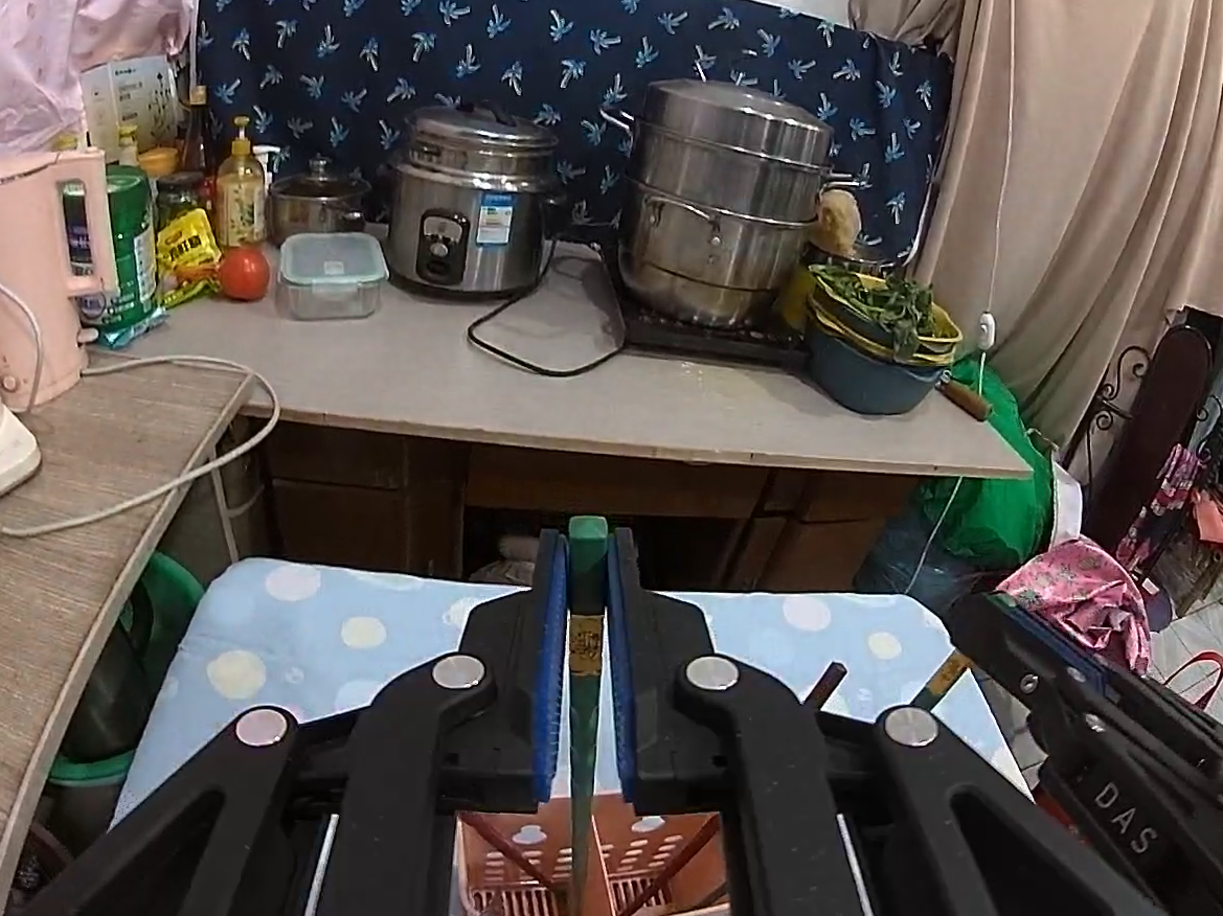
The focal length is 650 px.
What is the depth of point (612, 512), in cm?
87.8
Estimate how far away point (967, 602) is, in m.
0.164
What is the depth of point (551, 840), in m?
0.252
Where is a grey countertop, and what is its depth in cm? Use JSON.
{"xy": [584, 381], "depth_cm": 79.8}
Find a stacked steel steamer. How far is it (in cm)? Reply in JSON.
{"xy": [730, 203], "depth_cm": 80.0}
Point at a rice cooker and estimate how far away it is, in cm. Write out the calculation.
Location: (469, 203)
Edges: (461, 297), (481, 112)
Apparent span = √((481 - 461)² + (297 - 112)²) = 186 px
True span ≈ 26.7 cm
Distance = focal length · true span / apparent span = 650 · 26.7 / 186 = 93.3 cm
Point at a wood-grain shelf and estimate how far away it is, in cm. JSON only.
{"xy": [61, 558], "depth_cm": 35.4}
